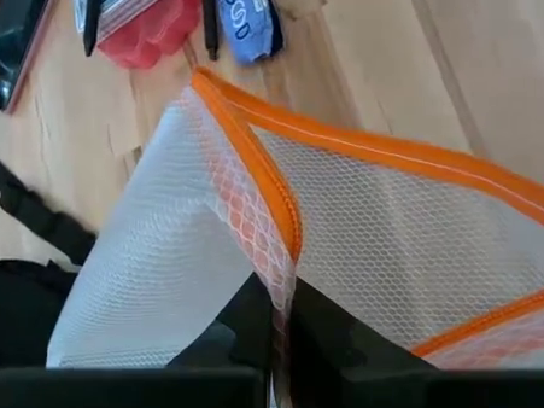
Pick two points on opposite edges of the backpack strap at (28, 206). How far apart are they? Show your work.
Real size ≈ 3.0 cm
Edge pixels: (18, 220), (37, 195)
Apparent size = √((37 - 18)² + (220 - 195)²) = 31 px
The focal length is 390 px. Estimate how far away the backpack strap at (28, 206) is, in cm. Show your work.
Distance from the camera = focal length · real size / apparent size = 390 · 3.0 / 31 = 37.7 cm
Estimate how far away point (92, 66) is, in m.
0.376
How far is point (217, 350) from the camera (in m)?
0.062
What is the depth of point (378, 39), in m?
0.240
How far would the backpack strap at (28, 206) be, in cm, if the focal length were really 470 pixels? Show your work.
Distance from the camera = focal length · real size / apparent size = 470 · 3.0 / 31 = 45.5 cm
